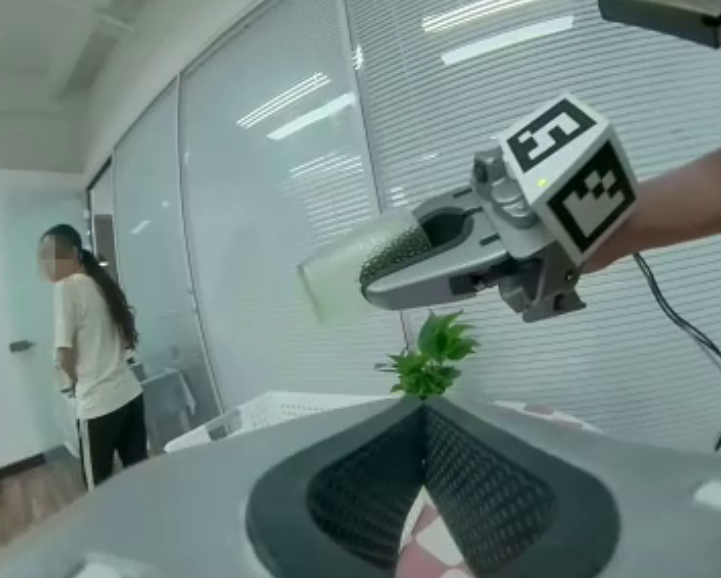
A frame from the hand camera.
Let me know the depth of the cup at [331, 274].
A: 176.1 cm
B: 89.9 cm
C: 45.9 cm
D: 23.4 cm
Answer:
D
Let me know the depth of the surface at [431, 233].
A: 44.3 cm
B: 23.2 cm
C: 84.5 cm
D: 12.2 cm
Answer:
B
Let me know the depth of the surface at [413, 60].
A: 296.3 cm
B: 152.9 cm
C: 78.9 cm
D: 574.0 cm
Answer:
C
